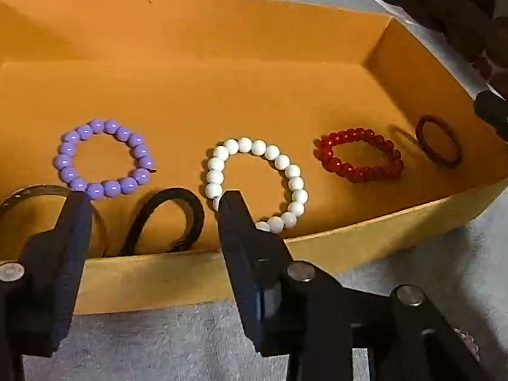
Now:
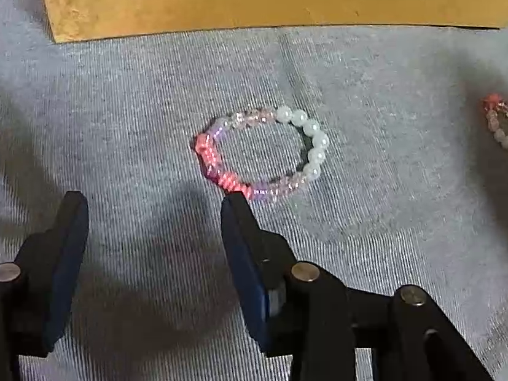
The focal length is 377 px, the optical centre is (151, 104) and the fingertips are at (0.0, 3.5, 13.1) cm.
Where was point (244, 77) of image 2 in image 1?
[159, 375]
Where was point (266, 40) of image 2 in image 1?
[190, 324]
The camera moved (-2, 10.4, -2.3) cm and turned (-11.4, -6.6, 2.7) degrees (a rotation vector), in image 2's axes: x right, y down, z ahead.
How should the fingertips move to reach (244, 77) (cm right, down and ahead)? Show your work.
Match in image 1: (159, 375)
Lens distortion: too large to triangulate
Depth by eye ≈ 18.0 cm
Right of the camera = (x - centre x) · depth / focal length = (244 - 151) · 18.0 / 377 = 4.4 cm
Down from the camera = (y - centre y) · depth / focal length = (77 - 104) · 18.0 / 377 = -1.3 cm
Offset = (right, down, depth) - fingertips = (4.4, -1.3, 18.0) - (0.0, 3.5, 13.1) = (4.4, -4.8, 4.9) cm
Between the fingers? no
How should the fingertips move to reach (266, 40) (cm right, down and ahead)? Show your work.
Match in image 1: (190, 324)
Lens distortion: too large to triangulate
Depth by eye ≈ 19.3 cm
Right of the camera ≈ 6.1 cm
Down from the camera ≈ -3.4 cm
Offset = (right, down, depth) - fingertips = (6.1, -3.4, 19.3) - (0.0, 3.5, 13.1) = (6.1, -6.9, 6.2) cm
Between the fingers? no
